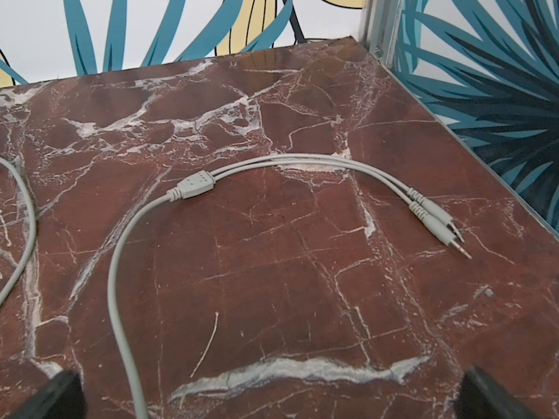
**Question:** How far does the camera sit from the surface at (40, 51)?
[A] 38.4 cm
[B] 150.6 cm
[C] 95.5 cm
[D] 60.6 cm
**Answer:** [A] 38.4 cm

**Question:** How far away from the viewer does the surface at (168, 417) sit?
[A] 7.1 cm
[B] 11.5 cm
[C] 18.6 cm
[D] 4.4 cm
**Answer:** [C] 18.6 cm

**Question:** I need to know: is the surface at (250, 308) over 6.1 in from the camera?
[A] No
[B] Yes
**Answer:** [B] Yes

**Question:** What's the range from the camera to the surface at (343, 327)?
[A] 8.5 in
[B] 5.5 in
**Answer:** [A] 8.5 in

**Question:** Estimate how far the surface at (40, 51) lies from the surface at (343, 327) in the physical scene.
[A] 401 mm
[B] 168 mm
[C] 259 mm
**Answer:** [A] 401 mm

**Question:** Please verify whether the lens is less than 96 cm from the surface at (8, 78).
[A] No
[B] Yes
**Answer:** [B] Yes

